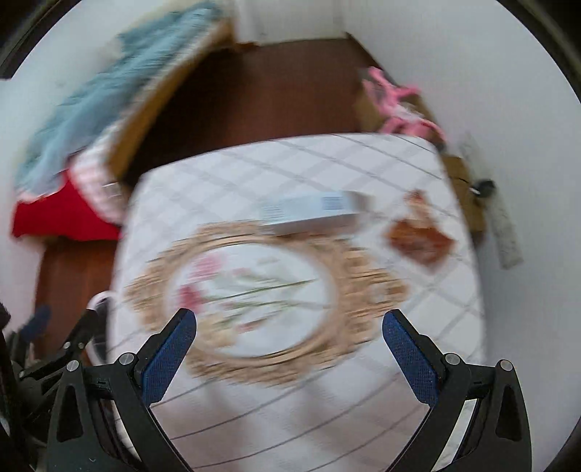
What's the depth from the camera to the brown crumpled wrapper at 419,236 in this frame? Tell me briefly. Roughly 9.2 inches.
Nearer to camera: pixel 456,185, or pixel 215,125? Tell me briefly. Closer: pixel 456,185
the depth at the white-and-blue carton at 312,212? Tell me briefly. Approximately 9.9 inches.
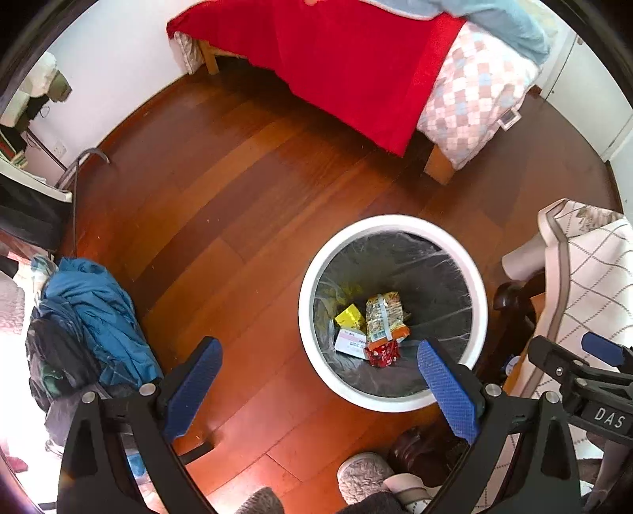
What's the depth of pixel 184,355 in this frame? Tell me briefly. Roughly 20.4 inches.
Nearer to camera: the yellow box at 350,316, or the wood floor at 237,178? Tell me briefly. Closer: the yellow box
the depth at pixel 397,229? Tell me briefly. Approximately 12.4 inches.
